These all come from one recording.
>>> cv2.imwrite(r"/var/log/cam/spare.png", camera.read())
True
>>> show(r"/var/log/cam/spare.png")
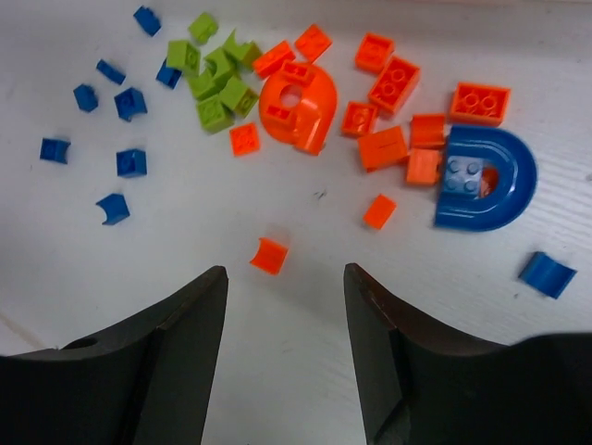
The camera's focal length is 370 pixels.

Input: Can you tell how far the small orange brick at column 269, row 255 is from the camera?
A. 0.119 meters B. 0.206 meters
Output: B
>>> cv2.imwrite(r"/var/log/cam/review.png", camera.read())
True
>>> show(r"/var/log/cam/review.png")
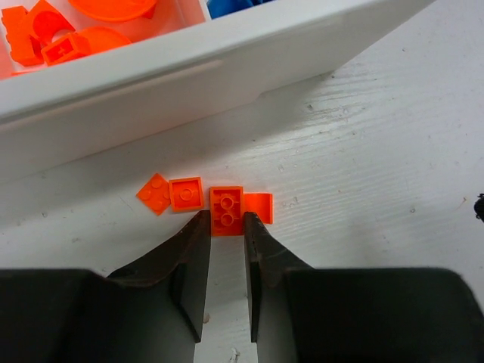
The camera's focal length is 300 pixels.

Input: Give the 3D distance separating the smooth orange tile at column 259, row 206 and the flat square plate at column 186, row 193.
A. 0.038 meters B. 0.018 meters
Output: A
